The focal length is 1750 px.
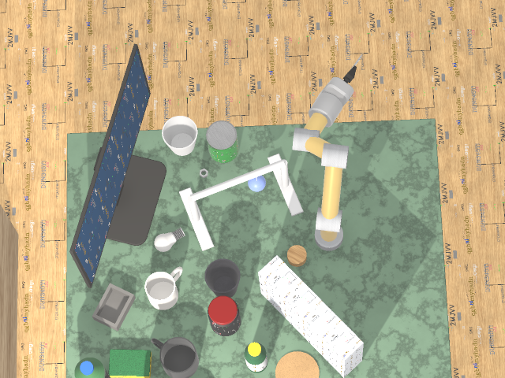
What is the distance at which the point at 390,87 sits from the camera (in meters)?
5.265

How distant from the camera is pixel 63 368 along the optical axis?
16.542 feet

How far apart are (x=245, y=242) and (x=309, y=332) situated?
315mm

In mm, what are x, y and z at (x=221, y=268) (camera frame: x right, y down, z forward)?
(-74, 190, 4137)

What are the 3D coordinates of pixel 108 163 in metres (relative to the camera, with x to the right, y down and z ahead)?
(-0.327, -0.058, 3.961)

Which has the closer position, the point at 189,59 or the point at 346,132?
the point at 346,132

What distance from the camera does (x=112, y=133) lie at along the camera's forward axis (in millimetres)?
3924

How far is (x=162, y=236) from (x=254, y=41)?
1301 mm

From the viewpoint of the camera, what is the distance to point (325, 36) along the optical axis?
532.5cm

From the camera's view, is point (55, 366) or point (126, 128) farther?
point (55, 366)

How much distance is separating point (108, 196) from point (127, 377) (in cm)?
43.4

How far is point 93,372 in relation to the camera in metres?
3.974

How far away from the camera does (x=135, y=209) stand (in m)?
4.235

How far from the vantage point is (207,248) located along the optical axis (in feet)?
13.776

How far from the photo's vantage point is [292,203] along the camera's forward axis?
4.222 metres

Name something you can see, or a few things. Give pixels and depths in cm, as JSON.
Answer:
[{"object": "bulb", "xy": [168, 239], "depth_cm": 417.8}]

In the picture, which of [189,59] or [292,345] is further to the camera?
[189,59]

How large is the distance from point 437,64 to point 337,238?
1272 mm
